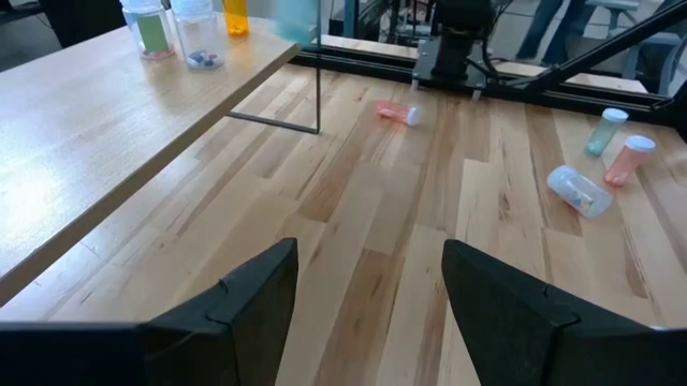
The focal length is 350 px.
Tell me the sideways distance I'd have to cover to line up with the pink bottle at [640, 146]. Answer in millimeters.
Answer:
325 millimeters right.
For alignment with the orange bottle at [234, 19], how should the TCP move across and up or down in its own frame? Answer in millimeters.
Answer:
128 millimeters left, 105 millimeters up.
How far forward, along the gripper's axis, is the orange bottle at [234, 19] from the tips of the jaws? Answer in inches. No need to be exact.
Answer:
12 inches.
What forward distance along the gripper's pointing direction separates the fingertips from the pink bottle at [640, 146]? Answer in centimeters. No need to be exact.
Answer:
29 centimeters.
